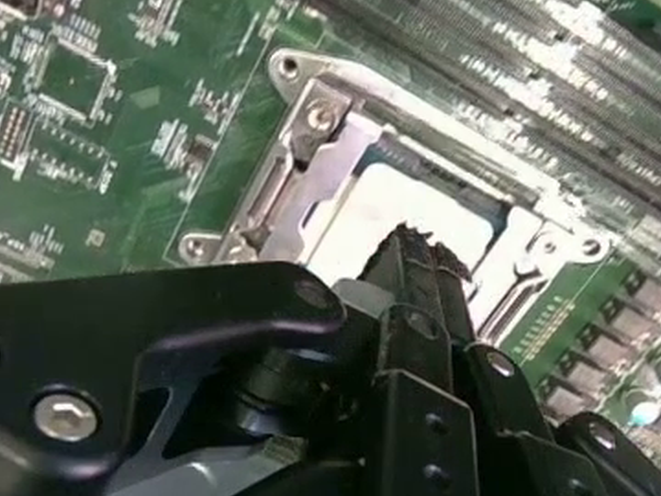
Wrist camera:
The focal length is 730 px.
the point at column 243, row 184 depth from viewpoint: 196 mm.
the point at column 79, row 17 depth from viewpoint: 182 mm.
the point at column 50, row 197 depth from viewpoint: 201 mm.
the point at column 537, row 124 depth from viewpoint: 183 mm.
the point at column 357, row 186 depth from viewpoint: 187 mm.
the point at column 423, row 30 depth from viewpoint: 176 mm.
